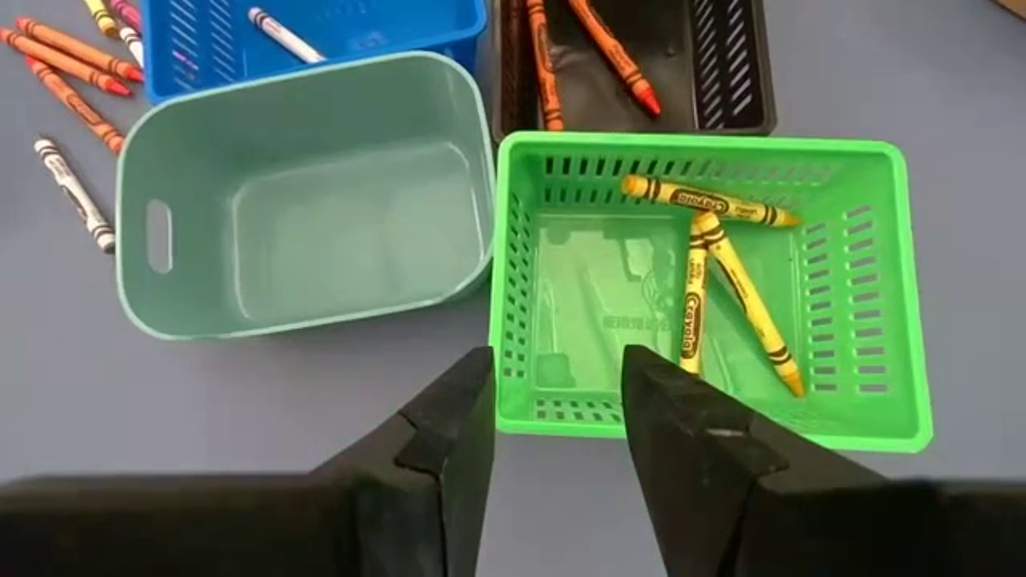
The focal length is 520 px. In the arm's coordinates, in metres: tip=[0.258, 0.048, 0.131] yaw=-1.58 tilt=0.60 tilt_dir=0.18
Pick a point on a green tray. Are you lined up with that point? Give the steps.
Green tray: at (874, 407)
Spot straight below the gripper: (570, 392)
Error right in the picture: about 0.114 m
Error up in the picture: about -0.007 m
Picture right, in the arm's axes = (cos(yaw), sin(yaw)) = (cos(-1.58), sin(-1.58)) = (-0.009, -1.000)
Picture up, in the arm's axes = (-sin(yaw), cos(yaw)) = (1.000, -0.009)
Move = error right * picture right + error up * picture up = 0.114 * (-0.009, -1.000) + (-0.007) * (1.000, -0.009) = (-0.008, -0.114) m
Target = tip + move = (0.258, 0.048) + (-0.008, -0.114) = (0.250, -0.066) m
Length of the move = sqrt((-0.008)^2 + (-0.114)^2) = 0.114 m
Lined up (within 0.02 m)? 0.114 >= 0.02, so no
